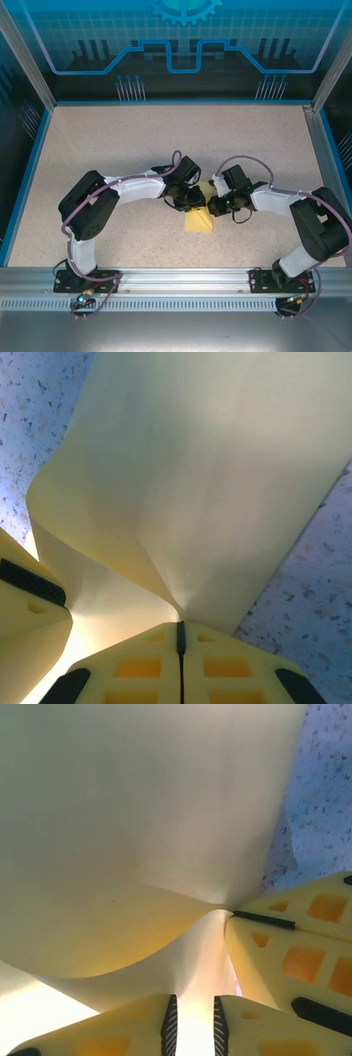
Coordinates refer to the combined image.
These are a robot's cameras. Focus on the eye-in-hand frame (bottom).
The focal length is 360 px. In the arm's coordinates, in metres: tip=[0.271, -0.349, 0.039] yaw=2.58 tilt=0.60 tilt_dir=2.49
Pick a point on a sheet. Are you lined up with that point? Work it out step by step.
Sheet: pixel (107, 796)
Where the gripper would land if lowered straight down: (147, 953)
Gap right in the picture ≈ -0.006 m
Gap up in the picture ≈ 0.051 m
Picture right, in the arm's axes = (cos(yaw), sin(yaw)) = (cos(2.58), sin(2.58)) = (-0.846, 0.533)
Picture up, in the arm's axes = (-sin(yaw), cos(yaw)) = (-0.533, -0.846)
Move = gap right × picture right + gap up × picture up = -0.006 × (-0.846, 0.533) + 0.051 × (-0.533, -0.846) = (-0.022, -0.046) m
Target = tip + move = (0.271, -0.349) + (-0.022, -0.046) = (0.249, -0.395) m
Distance to move = √((-0.022)² + (-0.046)²) = 0.051 m
Lined up (within 0.02 m)? 0.051 ≥ 0.02, so no
